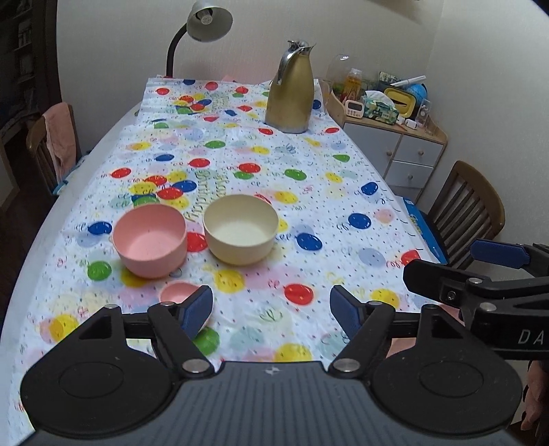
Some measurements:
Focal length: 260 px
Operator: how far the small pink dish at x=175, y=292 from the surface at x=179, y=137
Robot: 0.461 m
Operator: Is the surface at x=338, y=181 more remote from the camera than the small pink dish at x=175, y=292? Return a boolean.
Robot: true
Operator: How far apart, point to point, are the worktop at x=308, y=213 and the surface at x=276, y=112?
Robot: 0.388 m
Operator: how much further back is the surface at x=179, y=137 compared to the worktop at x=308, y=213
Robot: 0.147 m
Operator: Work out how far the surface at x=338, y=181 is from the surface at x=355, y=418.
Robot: 0.569 m
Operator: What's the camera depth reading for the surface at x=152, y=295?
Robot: 0.312 m
